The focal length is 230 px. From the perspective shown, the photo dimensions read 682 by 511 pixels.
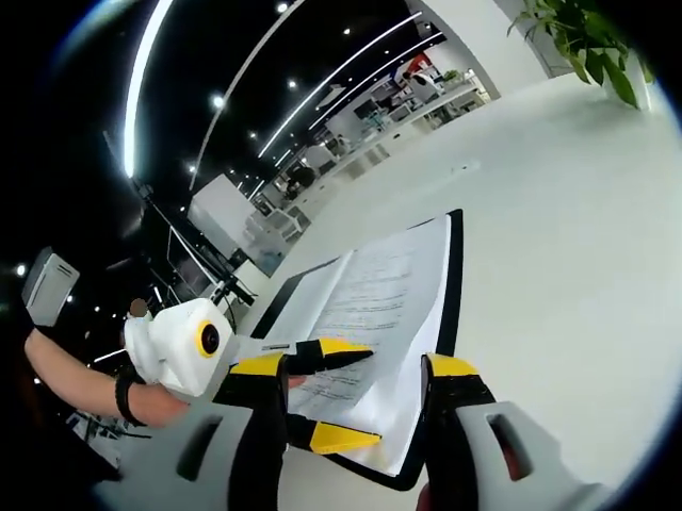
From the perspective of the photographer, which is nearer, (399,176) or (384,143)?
(399,176)

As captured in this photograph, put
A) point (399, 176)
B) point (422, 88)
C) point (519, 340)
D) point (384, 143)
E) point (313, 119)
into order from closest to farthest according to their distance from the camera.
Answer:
point (519, 340) < point (399, 176) < point (384, 143) < point (422, 88) < point (313, 119)

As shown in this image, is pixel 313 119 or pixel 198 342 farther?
pixel 313 119

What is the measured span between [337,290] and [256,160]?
17.805 feet

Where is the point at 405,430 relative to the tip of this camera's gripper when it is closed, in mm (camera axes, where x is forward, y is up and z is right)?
(-6, -56, 35)

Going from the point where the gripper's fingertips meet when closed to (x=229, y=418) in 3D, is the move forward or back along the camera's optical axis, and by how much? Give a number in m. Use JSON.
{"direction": "back", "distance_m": 0.075}

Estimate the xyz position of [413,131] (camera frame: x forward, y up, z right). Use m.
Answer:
(1.940, 1.302, 0.651)

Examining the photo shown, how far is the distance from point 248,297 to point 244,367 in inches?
31.42

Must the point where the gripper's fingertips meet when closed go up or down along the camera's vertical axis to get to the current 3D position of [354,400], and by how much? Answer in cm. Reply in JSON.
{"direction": "down", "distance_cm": 5.7}

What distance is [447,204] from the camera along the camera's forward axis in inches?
12.50

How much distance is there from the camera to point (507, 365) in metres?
0.111

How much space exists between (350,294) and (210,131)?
3.868m

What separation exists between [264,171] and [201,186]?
1550mm

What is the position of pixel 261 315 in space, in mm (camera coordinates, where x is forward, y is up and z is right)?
(548, -146, -231)

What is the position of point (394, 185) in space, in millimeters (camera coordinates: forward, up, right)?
(576, 201, 122)

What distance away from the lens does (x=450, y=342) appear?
6.27 inches

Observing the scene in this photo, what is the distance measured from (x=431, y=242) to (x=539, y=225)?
0.138m

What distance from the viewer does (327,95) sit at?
440.1 cm

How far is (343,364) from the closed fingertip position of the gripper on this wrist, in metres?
0.081

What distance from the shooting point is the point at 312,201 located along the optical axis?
2.859 m

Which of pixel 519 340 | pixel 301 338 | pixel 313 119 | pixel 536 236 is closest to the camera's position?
pixel 519 340

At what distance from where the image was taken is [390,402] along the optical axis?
14.0 centimetres

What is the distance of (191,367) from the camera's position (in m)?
0.106

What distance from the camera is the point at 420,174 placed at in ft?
1.661

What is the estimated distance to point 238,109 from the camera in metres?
3.013

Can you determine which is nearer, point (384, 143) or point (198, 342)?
point (198, 342)

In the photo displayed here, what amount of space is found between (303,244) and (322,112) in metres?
5.254
